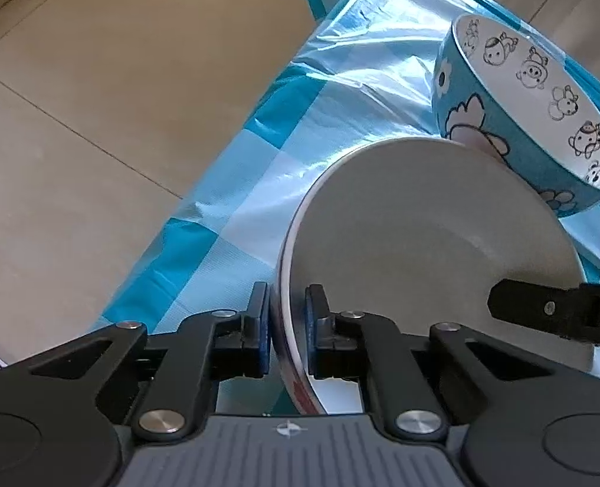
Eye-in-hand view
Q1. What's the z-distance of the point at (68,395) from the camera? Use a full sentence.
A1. The camera's distance to the point at (68,395) comes out to 6.7 cm.

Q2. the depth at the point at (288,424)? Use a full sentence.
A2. The range from the camera to the point at (288,424) is 6.6 cm.

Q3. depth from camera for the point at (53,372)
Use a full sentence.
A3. The point at (53,372) appears at a camera distance of 7.7 cm.

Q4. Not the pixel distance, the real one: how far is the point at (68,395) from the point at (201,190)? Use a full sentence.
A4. Measured point to point, the point at (68,395) and the point at (201,190) are 13.9 cm apart.

